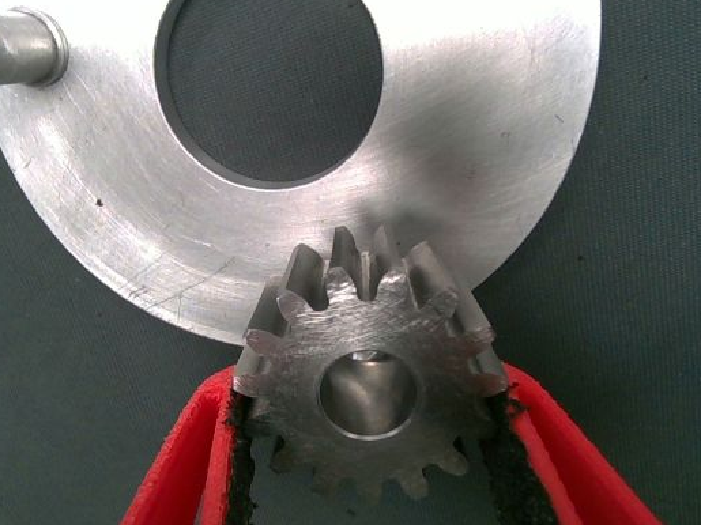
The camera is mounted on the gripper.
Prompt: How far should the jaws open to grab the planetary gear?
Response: around 38 millimetres

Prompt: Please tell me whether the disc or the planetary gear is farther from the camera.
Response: the disc

